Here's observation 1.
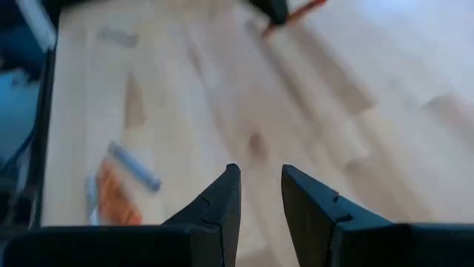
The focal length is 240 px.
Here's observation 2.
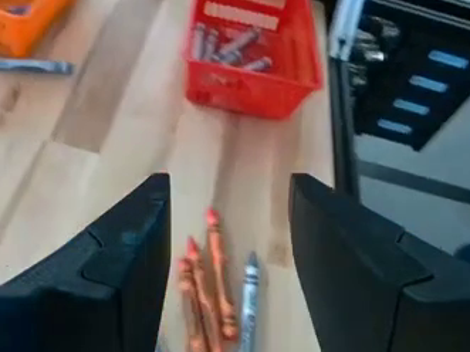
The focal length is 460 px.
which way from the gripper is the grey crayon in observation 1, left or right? left
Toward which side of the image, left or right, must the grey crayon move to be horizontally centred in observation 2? right
